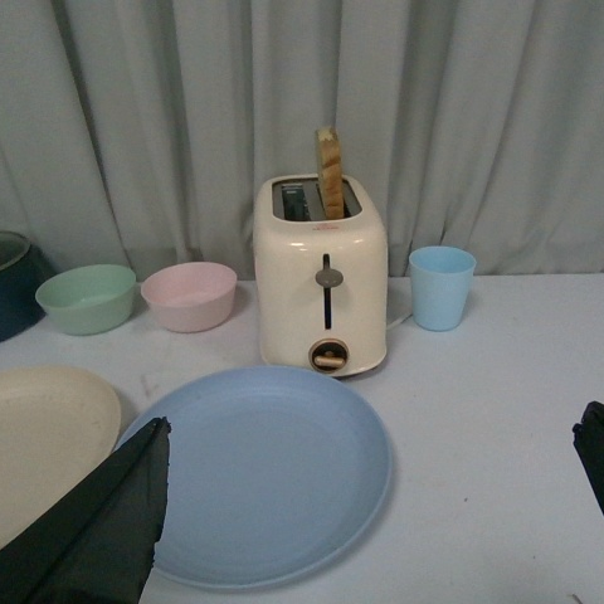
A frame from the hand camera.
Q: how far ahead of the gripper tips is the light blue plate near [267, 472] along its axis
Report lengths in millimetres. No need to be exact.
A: Something like 223 mm.
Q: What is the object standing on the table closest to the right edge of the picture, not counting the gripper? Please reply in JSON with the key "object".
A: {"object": "cup"}
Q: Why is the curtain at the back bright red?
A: It's actually grey, not red.
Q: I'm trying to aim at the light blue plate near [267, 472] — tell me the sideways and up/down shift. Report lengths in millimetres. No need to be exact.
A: Adjust 47 mm left and 265 mm down.
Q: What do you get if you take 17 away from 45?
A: 28
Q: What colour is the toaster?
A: Cream
